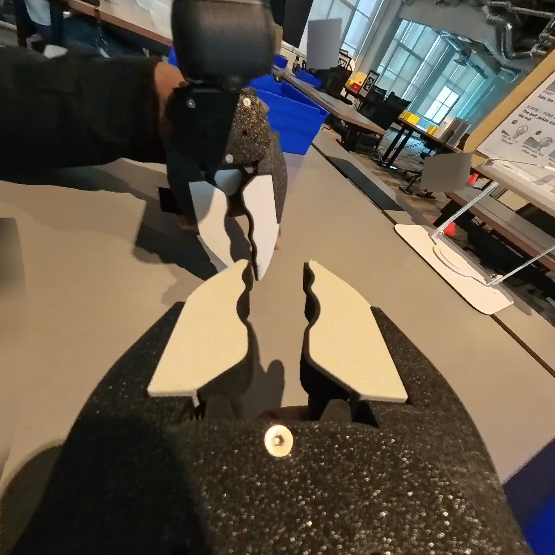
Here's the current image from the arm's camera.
Which one is deeper in the image, the spot at (544, 241) or the spot at (342, 324)?
spot at (544, 241)

What's the distance to the spot at (340, 245) from the camera position, in cm? Leave out the unit.
36.2

What's the range from the camera to the spot at (77, 310), in cm? Leave out the unit.
16.8

For this image, is the camera closer to the spot at (346, 160) or not, when compared with the spot at (3, 6)?
yep

What's the distance to the spot at (334, 112) from the camera position, in cm? Leave out the unit.
211.8

How far are the spot at (3, 6) and the spot at (334, 112) from each other, in cm? Leave out the unit.
368.7

